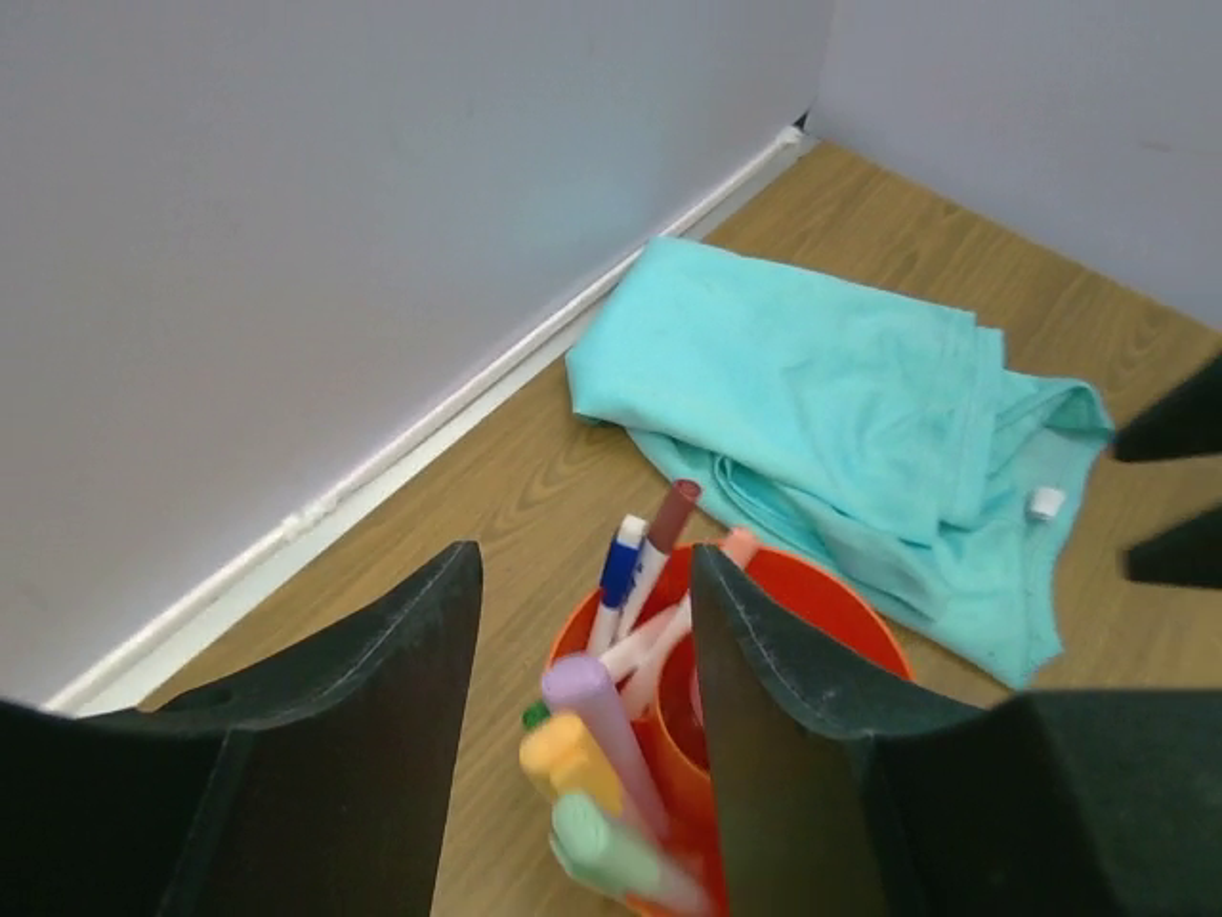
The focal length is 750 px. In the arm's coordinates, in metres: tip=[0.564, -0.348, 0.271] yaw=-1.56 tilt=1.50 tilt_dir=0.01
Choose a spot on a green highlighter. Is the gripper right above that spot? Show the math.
Green highlighter: pixel (600, 851)
Spot straight below the gripper: (593, 736)
Gap right in the image ≈ 0.003 m
Gap up in the image ≈ -0.035 m
Image right, in the arm's axes = (cos(yaw), sin(yaw)) = (cos(-1.56), sin(-1.56)) = (0.011, -1.000)
Image up, in the arm's axes = (-sin(yaw), cos(yaw)) = (1.000, 0.011)
Move = gap right × image right + gap up × image up = 0.003 × (0.011, -1.000) + (-0.035) × (1.000, 0.011) = (-0.035, -0.003) m
Goal = tip + move = (0.564, -0.348) + (-0.035, -0.003) = (0.529, -0.351) m
Distance to move = √((-0.035)² + (-0.003)²) = 0.035 m
Lined up (within 0.02 m)? 0.035 ≥ 0.02, so no
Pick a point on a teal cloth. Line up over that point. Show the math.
Teal cloth: pixel (850, 421)
Spot straight below the gripper: (593, 736)
Gap right in the image ≈ 0.154 m
Gap up in the image ≈ 0.219 m
Image right, in the arm's axes = (cos(yaw), sin(yaw)) = (cos(-1.56), sin(-1.56)) = (0.011, -1.000)
Image up, in the arm's axes = (-sin(yaw), cos(yaw)) = (1.000, 0.011)
Move = gap right × image right + gap up × image up = 0.154 × (0.011, -1.000) + 0.219 × (1.000, 0.011) = (0.221, -0.152) m
Goal = tip + move = (0.564, -0.348) + (0.221, -0.152) = (0.785, -0.500) m
Distance to move = √(0.221² + (-0.152)²) = 0.268 m
Lined up before moving (within 0.02 m)? 0.268 ≥ 0.02, so no
